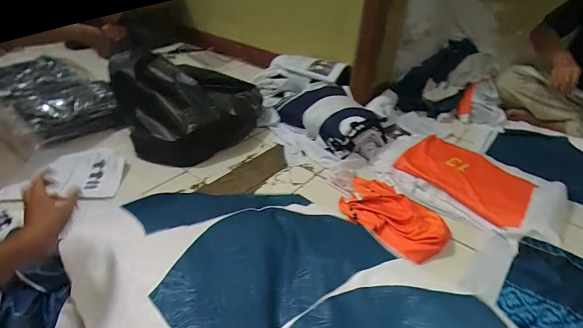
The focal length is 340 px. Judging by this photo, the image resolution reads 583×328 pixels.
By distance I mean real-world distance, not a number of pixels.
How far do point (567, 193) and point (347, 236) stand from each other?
0.82 metres

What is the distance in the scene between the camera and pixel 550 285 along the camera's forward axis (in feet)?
2.63

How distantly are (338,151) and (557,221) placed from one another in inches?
26.10

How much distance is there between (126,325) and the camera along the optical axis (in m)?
0.52

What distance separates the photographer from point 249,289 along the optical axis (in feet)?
1.90

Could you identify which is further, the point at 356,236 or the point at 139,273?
the point at 356,236

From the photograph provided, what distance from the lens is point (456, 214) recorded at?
101.0 centimetres

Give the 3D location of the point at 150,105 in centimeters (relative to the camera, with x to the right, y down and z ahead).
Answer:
(-48.3, -20.0, 117.7)

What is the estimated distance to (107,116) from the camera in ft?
4.13

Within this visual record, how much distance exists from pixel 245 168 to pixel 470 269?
708mm

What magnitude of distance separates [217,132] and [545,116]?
139.1cm

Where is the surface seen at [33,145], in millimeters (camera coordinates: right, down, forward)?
(-862, -61, 1144)

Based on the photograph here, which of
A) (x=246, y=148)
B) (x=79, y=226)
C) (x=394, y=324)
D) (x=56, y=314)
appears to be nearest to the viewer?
(x=394, y=324)

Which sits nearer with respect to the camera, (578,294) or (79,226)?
(79,226)

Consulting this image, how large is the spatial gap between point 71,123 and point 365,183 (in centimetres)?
105.1

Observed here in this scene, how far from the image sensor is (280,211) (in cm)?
76.6

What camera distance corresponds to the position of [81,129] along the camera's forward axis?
1221 millimetres

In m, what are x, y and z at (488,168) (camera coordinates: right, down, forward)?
(0.634, 0.016, 1.102)

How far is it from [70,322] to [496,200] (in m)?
1.09

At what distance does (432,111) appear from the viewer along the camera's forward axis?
5.286 ft

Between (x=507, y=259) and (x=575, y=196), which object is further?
(x=575, y=196)

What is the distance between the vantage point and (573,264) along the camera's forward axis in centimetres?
85.4

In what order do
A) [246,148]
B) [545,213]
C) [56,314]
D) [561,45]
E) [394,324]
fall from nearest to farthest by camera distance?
1. [394,324]
2. [56,314]
3. [545,213]
4. [246,148]
5. [561,45]
